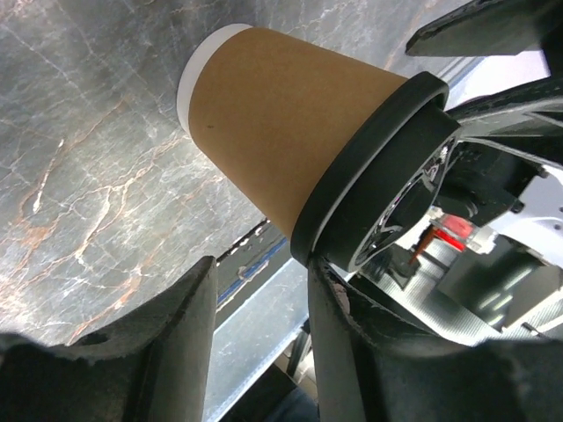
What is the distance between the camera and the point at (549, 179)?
The depth is 38.5 cm.

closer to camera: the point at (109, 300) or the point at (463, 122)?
It looks like the point at (463, 122) is nearer.

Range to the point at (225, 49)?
It's roughly 15.8 cm from the lens.

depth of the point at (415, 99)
Approximately 12.0 cm.

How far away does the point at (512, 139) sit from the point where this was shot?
About 17.8 cm from the camera.

